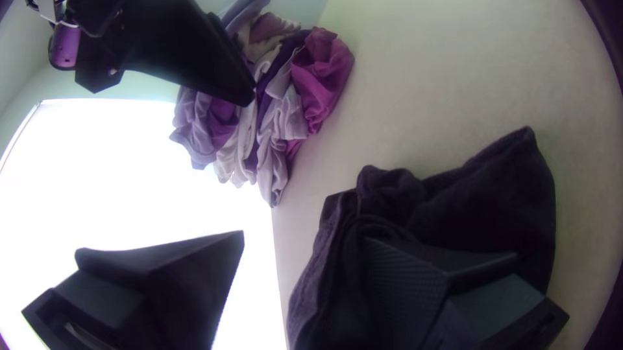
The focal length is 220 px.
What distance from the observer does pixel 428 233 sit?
0.091m

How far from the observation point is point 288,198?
394mm

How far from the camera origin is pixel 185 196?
0.579m

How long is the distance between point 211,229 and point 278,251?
0.229m

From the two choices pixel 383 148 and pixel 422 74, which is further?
pixel 383 148

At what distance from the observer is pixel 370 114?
0.662 feet

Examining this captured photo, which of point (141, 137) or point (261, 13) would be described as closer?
point (261, 13)

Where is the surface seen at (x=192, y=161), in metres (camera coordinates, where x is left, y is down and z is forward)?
(0.203, -0.036, 0.407)

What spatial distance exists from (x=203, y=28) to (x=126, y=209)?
1.993 ft

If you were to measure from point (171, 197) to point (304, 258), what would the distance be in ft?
1.473

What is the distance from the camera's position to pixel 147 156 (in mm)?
609

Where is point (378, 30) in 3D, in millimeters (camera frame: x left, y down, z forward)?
(-87, -158, 188)

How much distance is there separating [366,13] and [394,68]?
107 millimetres

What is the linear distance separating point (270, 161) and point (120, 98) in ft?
2.698

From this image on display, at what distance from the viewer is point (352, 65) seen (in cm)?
23.4

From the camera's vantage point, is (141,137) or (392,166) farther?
(141,137)

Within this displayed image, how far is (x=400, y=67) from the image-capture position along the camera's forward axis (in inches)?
6.37

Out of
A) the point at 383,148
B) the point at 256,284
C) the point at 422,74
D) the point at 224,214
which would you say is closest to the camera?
the point at 422,74

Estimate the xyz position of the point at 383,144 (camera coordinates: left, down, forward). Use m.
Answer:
(-0.076, -0.030, 0.181)

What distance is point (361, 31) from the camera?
0.218 meters

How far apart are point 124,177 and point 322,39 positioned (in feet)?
2.134

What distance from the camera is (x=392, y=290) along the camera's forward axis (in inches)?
2.76

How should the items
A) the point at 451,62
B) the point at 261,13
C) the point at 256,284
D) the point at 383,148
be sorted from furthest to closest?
the point at 256,284, the point at 261,13, the point at 383,148, the point at 451,62
